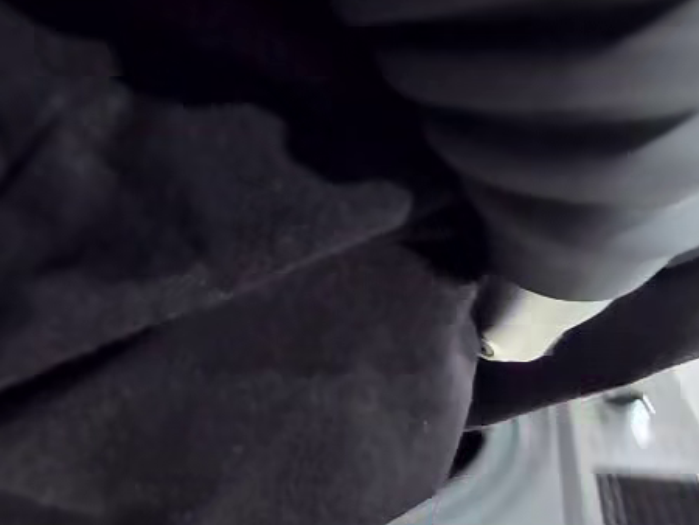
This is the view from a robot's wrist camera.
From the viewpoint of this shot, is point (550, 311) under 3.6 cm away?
No
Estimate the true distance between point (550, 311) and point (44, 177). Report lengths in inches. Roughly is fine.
3 in
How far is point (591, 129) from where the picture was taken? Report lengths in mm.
54 mm
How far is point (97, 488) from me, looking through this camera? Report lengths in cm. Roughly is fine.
9 cm
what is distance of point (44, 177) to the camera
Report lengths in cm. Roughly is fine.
7 cm
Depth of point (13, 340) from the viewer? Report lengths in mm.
70 mm
